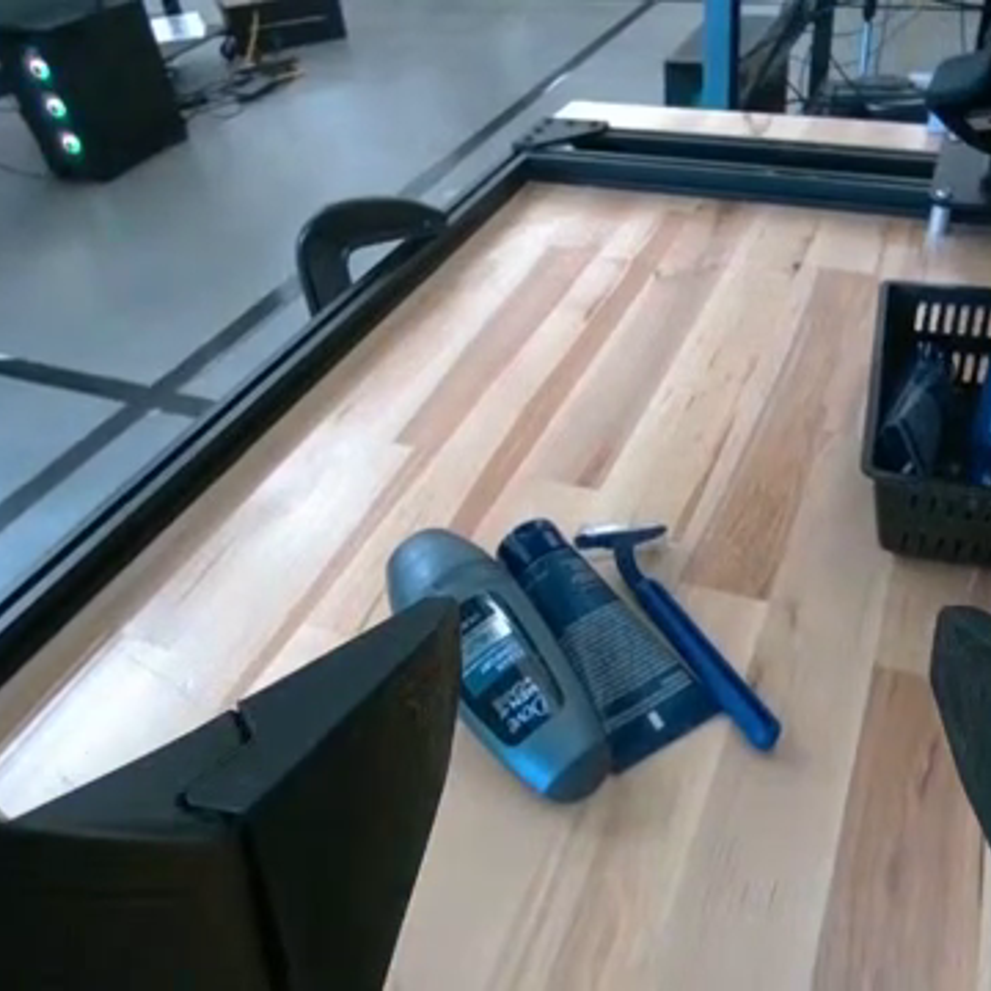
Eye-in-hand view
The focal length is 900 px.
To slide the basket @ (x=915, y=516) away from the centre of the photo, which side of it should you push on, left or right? Left.
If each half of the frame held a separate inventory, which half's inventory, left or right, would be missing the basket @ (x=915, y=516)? Left.
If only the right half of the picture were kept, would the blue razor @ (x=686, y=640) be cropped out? No.
